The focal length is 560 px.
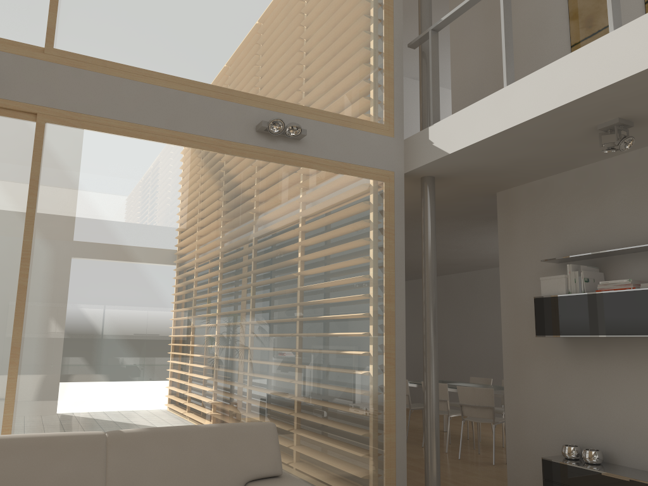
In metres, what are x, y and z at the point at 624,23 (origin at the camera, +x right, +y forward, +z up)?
(2.29, 4.27, 1.67)

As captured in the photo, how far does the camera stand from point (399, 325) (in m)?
4.50

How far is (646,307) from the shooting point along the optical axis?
3600mm

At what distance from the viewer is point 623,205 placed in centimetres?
414

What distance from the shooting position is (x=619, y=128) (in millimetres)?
3557

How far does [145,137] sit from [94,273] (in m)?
0.97

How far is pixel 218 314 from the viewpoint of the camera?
3.82 metres

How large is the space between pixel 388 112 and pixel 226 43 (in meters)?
1.46

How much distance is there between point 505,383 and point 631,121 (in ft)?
8.16

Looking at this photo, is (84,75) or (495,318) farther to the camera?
(495,318)

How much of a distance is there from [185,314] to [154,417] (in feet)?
2.20

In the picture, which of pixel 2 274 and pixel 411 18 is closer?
pixel 2 274

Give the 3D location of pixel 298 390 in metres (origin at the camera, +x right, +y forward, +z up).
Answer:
(-0.18, 4.02, -1.05)

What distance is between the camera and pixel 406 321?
1269 cm

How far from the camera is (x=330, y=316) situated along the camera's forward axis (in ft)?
13.9

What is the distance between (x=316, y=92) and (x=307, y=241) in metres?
1.21

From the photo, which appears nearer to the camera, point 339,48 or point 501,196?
point 339,48

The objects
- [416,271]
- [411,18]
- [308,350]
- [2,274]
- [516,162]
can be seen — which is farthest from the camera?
[416,271]

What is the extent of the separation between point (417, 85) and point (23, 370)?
286 inches

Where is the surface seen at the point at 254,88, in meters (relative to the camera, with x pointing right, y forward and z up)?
(-0.52, 4.21, 1.16)

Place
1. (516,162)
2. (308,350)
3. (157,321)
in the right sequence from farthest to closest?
(516,162) > (308,350) > (157,321)

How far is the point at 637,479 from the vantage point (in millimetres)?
3545

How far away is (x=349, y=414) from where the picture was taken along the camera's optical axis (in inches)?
165
